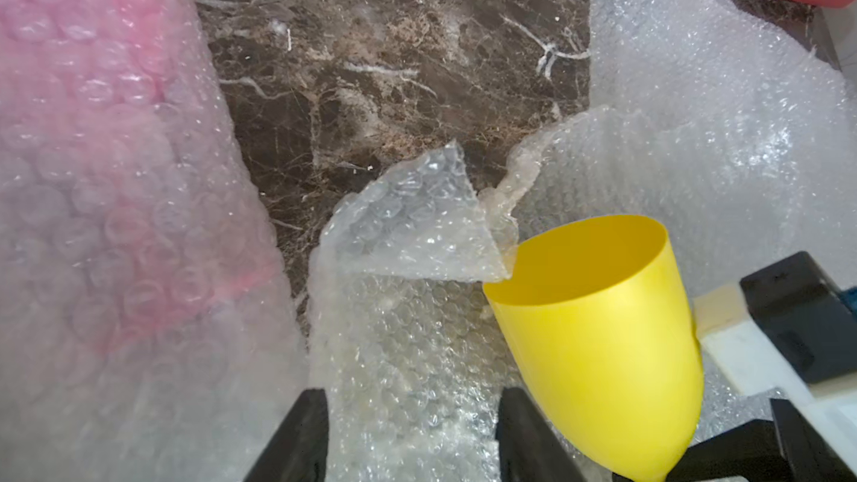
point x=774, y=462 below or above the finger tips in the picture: Below.
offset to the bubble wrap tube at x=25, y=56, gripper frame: Left: 3.9 inches; up: 2.7 inches; forward: 1.7 inches.
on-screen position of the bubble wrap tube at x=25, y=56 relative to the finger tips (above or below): Above.
